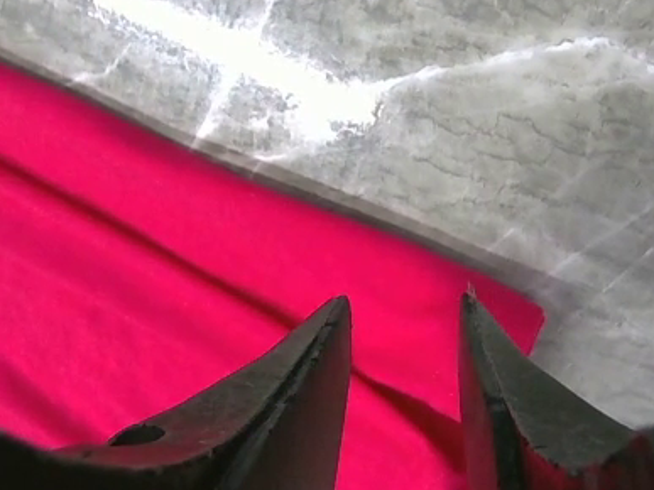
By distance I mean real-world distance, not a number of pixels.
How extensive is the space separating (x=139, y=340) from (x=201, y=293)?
0.132 ft

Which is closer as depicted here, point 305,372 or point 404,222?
point 305,372

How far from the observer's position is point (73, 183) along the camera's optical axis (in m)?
0.23

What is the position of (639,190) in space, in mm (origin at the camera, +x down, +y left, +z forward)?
(-14, -80, 160)

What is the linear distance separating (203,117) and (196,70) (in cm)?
1.4

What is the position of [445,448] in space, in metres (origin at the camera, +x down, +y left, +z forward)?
(0.068, -0.040, 0.219)

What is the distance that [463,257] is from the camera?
0.19m

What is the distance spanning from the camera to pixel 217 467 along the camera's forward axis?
0.07 metres

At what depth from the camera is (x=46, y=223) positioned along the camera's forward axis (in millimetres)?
247

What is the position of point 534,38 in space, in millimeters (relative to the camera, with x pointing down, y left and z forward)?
(-50, -50, 154)

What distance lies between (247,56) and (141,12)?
1.34 inches

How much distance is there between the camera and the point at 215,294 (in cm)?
23.1

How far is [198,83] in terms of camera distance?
19.8 cm

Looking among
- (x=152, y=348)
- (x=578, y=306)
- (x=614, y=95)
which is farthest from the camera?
(x=152, y=348)

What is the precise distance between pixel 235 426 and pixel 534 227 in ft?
0.39

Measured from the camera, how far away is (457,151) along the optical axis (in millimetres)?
175

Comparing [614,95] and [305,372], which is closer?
[305,372]

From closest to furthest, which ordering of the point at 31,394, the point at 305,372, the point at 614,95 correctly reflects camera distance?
the point at 305,372 → the point at 614,95 → the point at 31,394

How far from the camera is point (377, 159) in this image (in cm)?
18.6

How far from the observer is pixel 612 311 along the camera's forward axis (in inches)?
6.99

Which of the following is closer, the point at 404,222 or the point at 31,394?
the point at 404,222

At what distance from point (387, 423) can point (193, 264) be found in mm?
84

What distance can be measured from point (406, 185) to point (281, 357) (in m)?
0.09
